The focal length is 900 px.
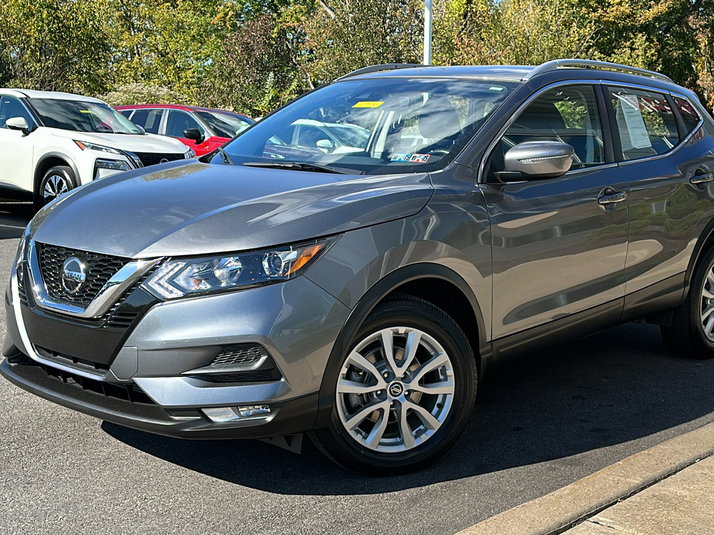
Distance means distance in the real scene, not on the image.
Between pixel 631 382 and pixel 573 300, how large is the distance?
108cm

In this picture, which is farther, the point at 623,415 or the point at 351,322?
the point at 623,415

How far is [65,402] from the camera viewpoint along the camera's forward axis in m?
3.58

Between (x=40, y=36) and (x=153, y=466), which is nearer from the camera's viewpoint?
(x=153, y=466)

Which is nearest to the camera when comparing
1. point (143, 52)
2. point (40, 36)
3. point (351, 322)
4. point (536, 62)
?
point (351, 322)

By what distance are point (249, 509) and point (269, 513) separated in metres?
0.09

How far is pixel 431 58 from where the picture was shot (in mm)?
26874

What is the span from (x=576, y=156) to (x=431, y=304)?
4.77 feet

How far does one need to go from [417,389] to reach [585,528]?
93cm

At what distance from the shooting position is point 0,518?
3380 mm

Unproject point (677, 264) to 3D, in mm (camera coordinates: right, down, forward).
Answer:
(1963, -16, 5448)

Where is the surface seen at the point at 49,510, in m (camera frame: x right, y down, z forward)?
(-1.17, 0.93, 3.45)

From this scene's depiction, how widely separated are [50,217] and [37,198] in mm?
8856

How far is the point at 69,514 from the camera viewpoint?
11.2 ft

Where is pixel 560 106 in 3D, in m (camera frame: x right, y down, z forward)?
(1.11, -0.88, 4.85)

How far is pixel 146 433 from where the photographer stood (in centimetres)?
434

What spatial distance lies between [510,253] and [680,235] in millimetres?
1753

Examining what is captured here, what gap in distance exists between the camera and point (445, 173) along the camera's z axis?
406 cm

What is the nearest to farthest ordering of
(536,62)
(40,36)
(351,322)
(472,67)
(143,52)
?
(351,322) < (472,67) < (536,62) < (40,36) < (143,52)

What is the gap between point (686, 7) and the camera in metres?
37.2

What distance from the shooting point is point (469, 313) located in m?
4.09

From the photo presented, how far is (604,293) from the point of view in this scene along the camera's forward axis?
4.84 meters

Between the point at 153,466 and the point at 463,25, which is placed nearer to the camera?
the point at 153,466
